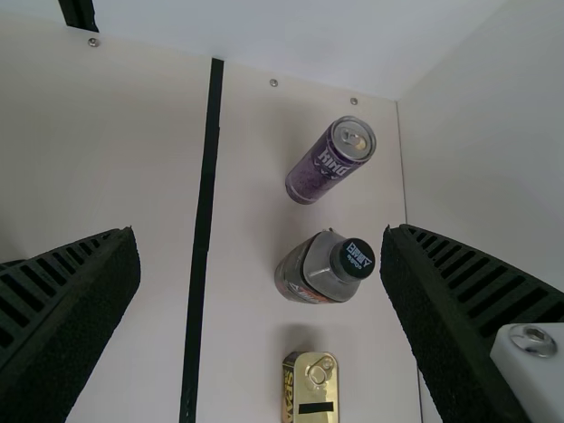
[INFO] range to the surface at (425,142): 54 centimeters
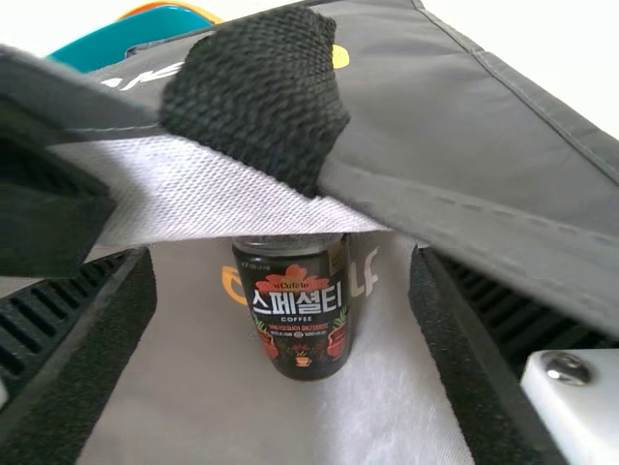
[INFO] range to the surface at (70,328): 8 centimeters
